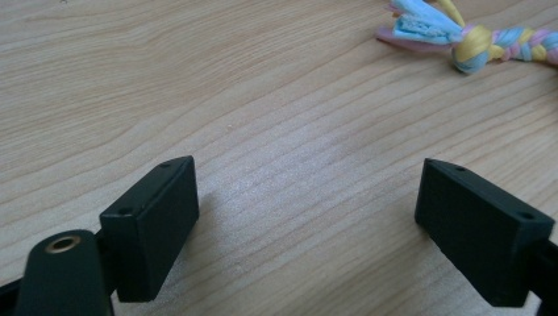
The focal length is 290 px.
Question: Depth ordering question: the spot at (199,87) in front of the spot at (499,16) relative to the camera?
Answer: yep

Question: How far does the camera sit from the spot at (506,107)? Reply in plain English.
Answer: Somewhere near 12.5 cm.

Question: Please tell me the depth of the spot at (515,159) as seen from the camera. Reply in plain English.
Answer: Close to 11.3 cm.

